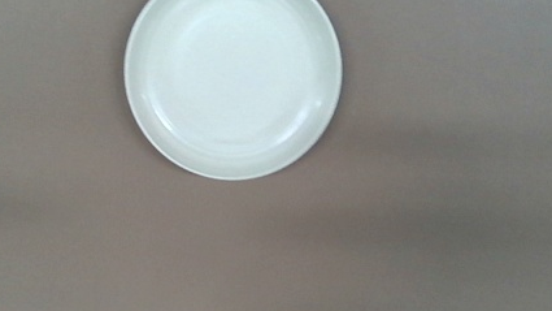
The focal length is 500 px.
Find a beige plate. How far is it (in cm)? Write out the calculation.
Location: (233, 69)
Edges: (124, 70), (342, 70)
Apparent span = 342 - 124 = 218 px
True span ~ 20.0 cm
Depth = focal length * true span / apparent span = 500 * 20.0 / 218 = 45.9 cm
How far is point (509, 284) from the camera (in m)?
0.543
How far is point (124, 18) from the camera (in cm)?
46.7
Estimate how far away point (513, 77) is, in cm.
47.6
